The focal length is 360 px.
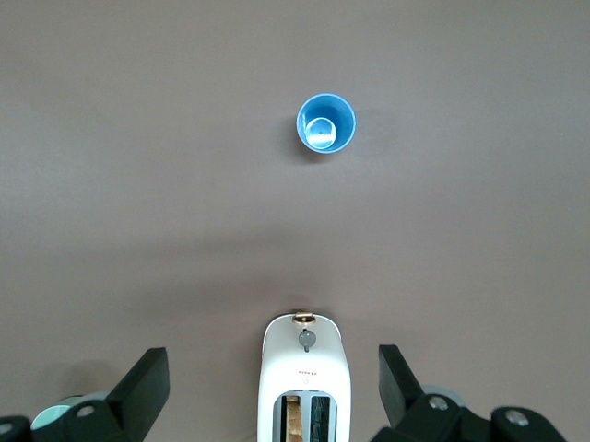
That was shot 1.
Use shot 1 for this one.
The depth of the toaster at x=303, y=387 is 49.0 cm.
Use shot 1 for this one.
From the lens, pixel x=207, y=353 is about 65.7 cm away.
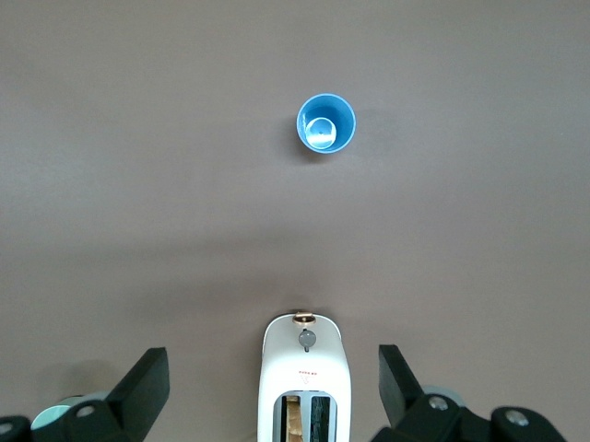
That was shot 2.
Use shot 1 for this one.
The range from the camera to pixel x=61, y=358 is 65.9 cm.
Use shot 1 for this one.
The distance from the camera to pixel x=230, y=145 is 61.1 cm.
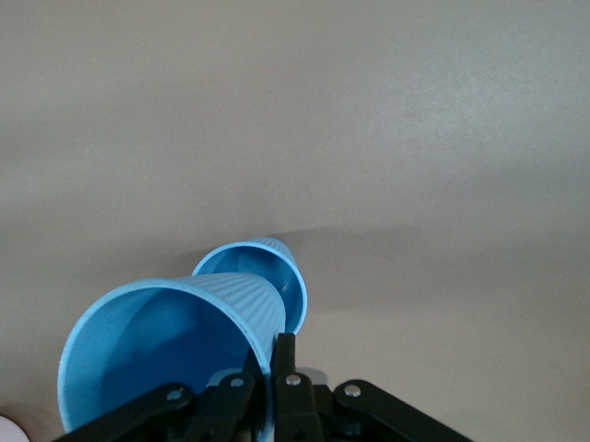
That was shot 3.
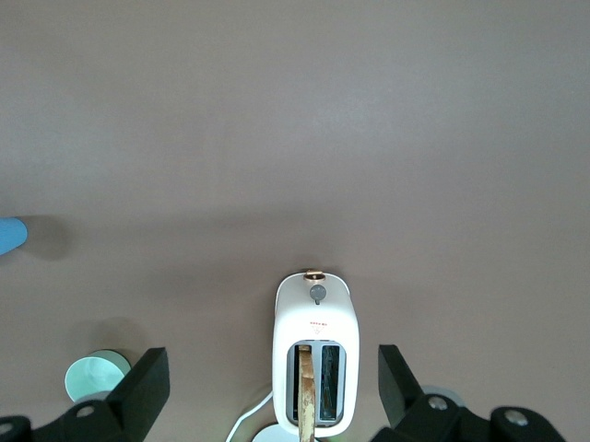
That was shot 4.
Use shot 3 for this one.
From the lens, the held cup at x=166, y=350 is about 18.8 cm away.
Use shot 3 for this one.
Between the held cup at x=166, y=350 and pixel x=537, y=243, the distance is 34.0 cm.
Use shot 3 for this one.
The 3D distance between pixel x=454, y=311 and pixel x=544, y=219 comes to 12.2 cm.
